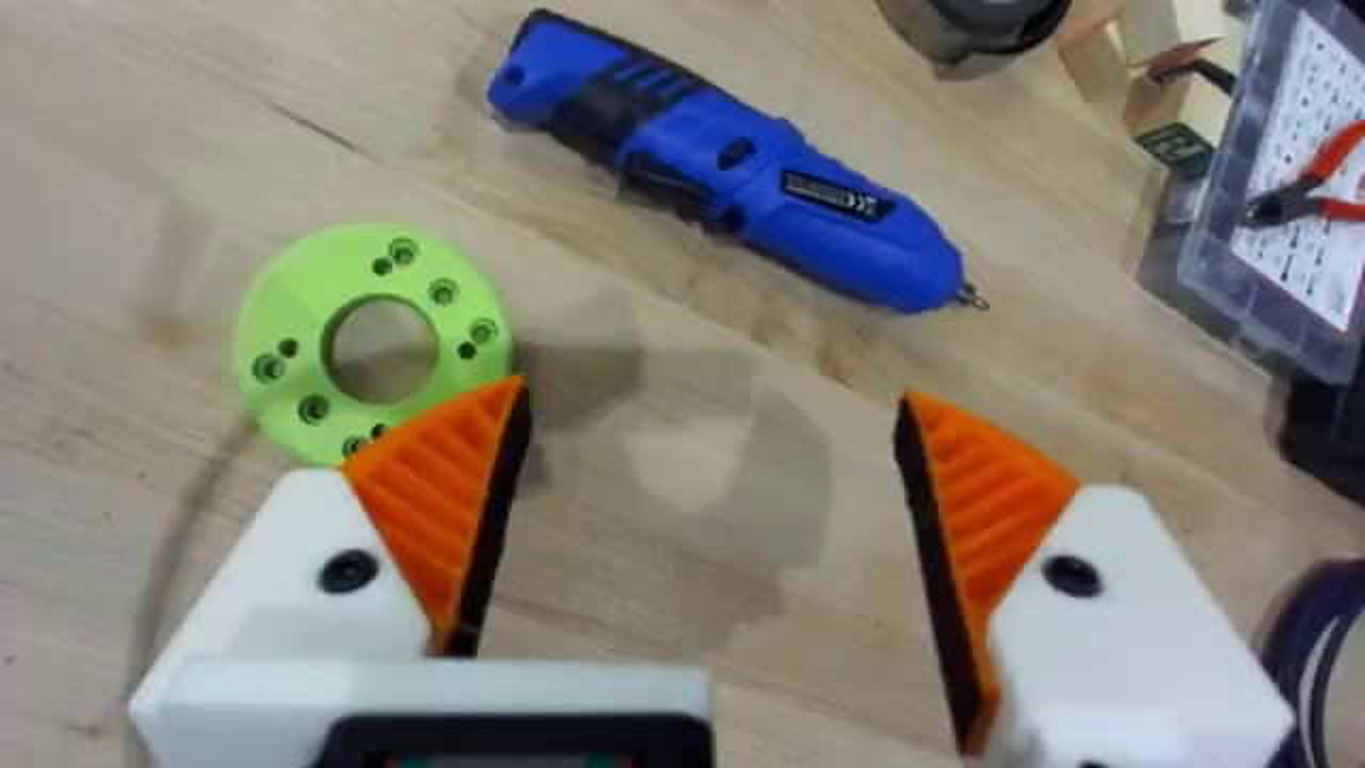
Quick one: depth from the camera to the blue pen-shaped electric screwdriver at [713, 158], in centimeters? 28.8 cm or so.
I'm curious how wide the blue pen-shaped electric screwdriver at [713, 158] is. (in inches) Maybe 1.9 in.
